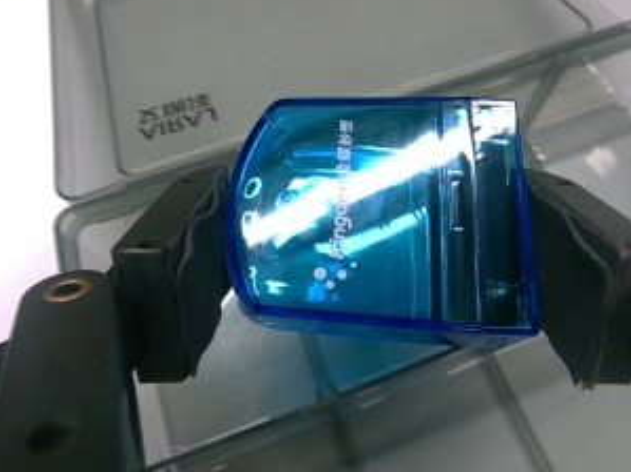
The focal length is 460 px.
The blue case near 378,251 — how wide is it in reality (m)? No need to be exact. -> 0.06
